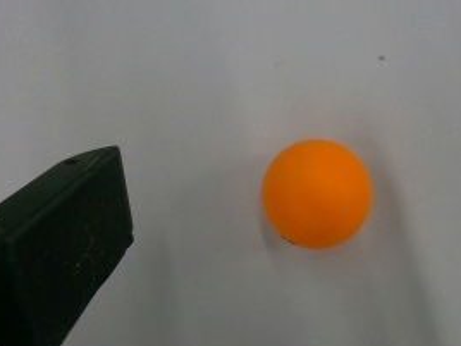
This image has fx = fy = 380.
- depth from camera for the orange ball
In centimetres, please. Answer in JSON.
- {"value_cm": 12.3}
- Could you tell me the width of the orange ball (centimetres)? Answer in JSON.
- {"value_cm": 3.8}
